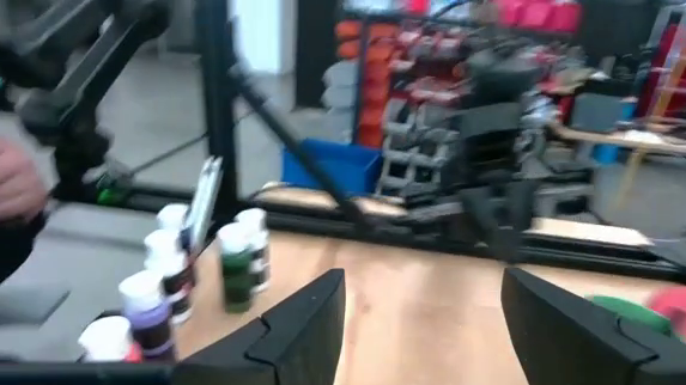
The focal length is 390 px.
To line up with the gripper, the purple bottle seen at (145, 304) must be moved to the right in this image.
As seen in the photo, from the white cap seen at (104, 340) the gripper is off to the right.
